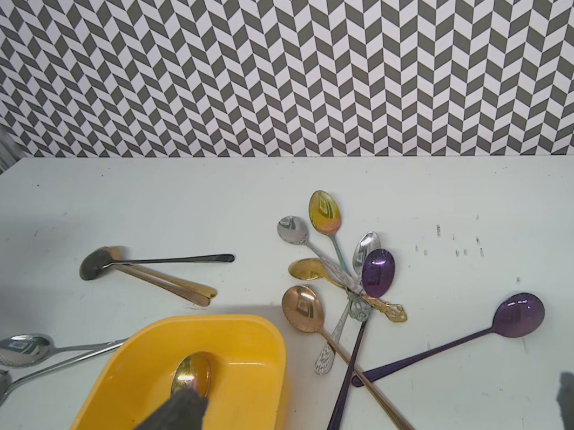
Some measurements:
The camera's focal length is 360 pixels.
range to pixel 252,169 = 638 millimeters
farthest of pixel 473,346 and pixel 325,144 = Pixel 325,144
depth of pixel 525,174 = 504 millimeters
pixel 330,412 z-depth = 352 millimeters
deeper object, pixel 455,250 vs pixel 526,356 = Pixel 455,250
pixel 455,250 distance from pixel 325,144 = 273 millimeters
